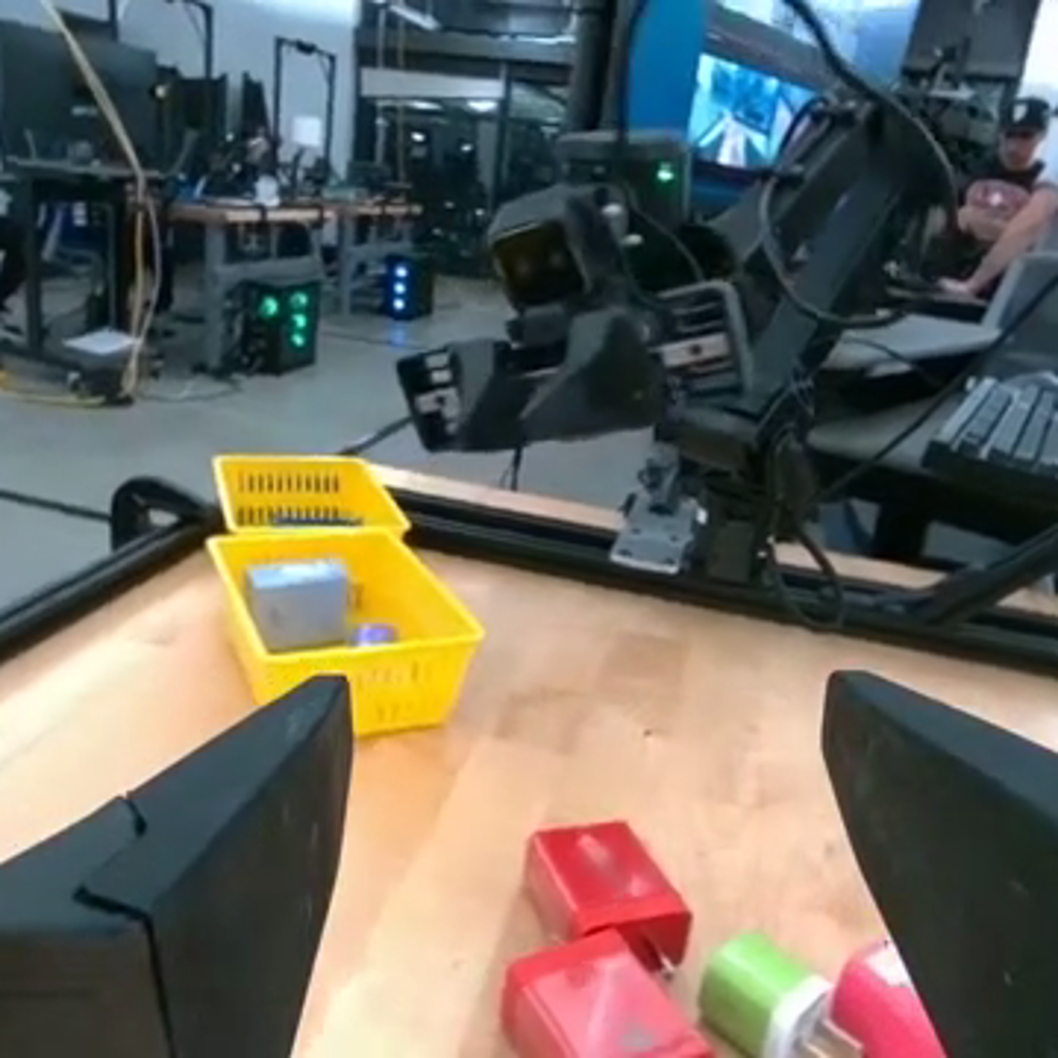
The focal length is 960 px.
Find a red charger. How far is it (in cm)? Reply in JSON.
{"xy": [877, 1012], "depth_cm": 31.3}
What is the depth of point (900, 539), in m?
0.923
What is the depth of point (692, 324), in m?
0.434
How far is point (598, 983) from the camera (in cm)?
30.8
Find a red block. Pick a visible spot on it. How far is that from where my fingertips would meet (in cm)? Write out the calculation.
Where the fingertips would meet: at (584, 705), depth: about 11.0 cm
Red block: at (595, 880), depth: about 35.8 cm
Forward = object depth - fingertip depth = 35.8 - 11.0 = 24.8 cm
Right of the fingertips: about 2.7 cm
Down from the fingertips: about 10.9 cm
Straight-line distance = sqrt(forward^2 + right^2 + down^2) = sqrt(24.8^2 + 2.7^2 + 10.9^2) = 27.2 cm
